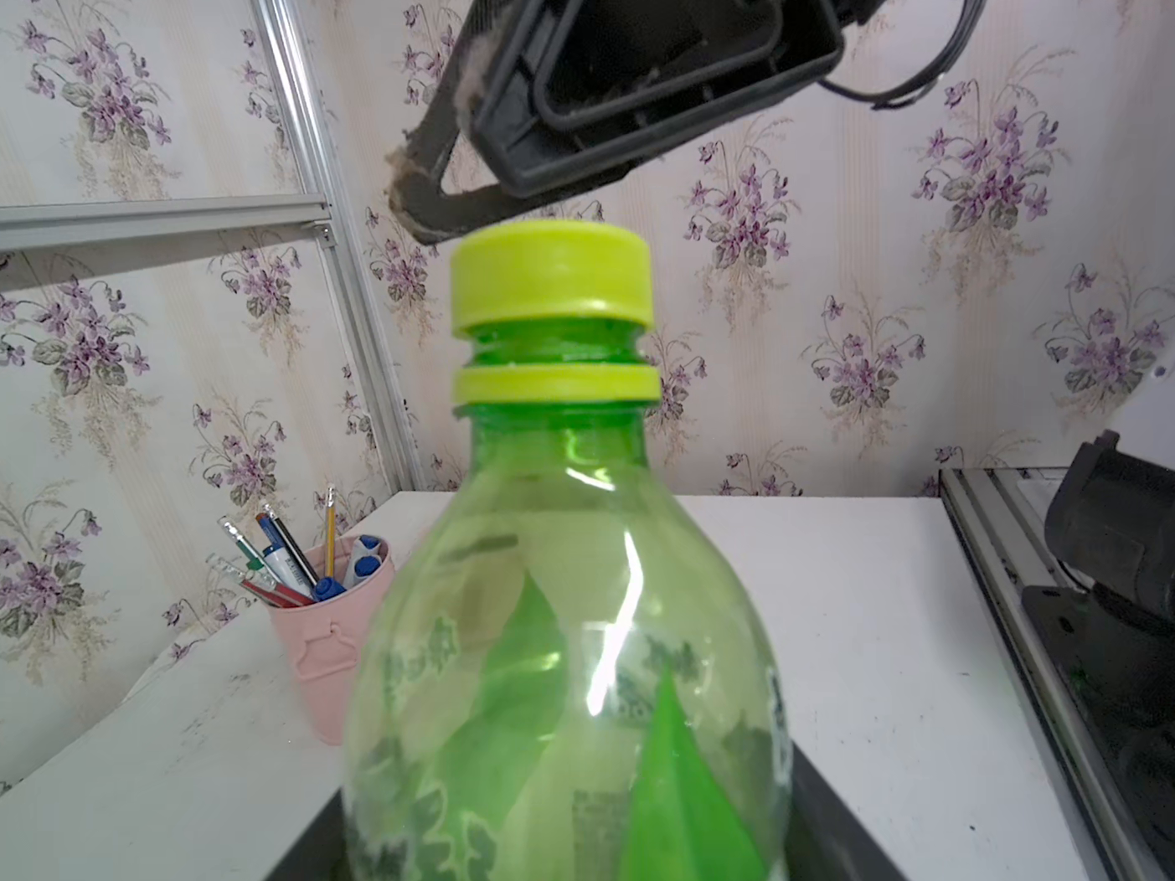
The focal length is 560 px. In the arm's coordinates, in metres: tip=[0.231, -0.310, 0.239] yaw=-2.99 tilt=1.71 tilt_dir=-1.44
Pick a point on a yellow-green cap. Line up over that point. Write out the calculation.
Yellow-green cap: at (549, 283)
Where the gripper would land: (586, 761)
Gap right in the picture ≈ 0.006 m, after correcting for the viewing angle (in raw pixels, the point is left of the landing spot)
Gap up in the picture ≈ 0.001 m
Picture right, in the arm's axes = (cos(yaw), sin(yaw)) = (cos(-2.99), sin(-2.99)) = (-0.989, -0.151)
Picture up, in the arm's axes = (-sin(yaw), cos(yaw)) = (0.151, -0.989)
Move = gap right × picture right + gap up × picture up = 0.006 × (-0.989, -0.151) + 0.001 × (0.151, -0.989) = (-0.006, -0.002) m
Target = tip + move = (0.231, -0.310) + (-0.006, -0.002) = (0.225, -0.312) m
Length of the move = √((-0.006)² + (-0.002)²) = 0.006 m
Lined up before the move (within 0.02 m)? 0.006 < 0.02, so yes
